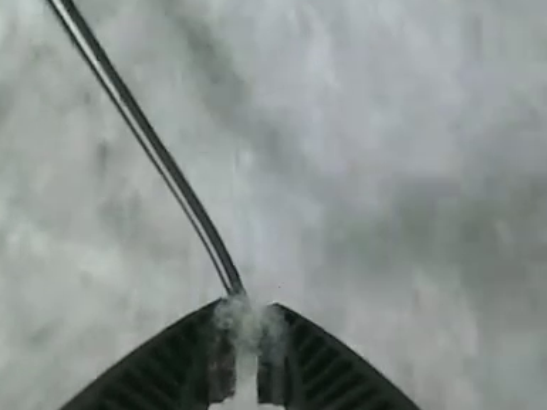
Verify: the point at x=391, y=149 has smaller depth from the camera than the point at x=279, y=382.
A: No
B: Yes
=> A: No
Estimate the distance between the camera and the point at x=266, y=175.
A: 14.5 centimeters
B: 6.5 centimeters
C: 4.3 centimeters
D: 9.7 centimeters
=> A: 14.5 centimeters
In this picture, how far from the camera is the point at x=58, y=73?
A: 2.4 centimeters
B: 4.3 centimeters
C: 13.7 centimeters
D: 7.7 centimeters
=> C: 13.7 centimeters
Quick one: depth of the point at x=463, y=77?
A: 13.2 centimeters
B: 19.7 centimeters
=> A: 13.2 centimeters
Report the point-to-point distance between the point at x=463, y=77 and the point at x=266, y=175.
A: 3.1 centimeters
B: 4.7 centimeters
=> B: 4.7 centimeters
What's the range from the camera to the point at x=338, y=104?
A: 28.4 centimeters
B: 13.7 centimeters
=> B: 13.7 centimeters
depth of the point at x=411, y=90
A: 9.2 centimeters
B: 13.4 centimeters
=> B: 13.4 centimeters
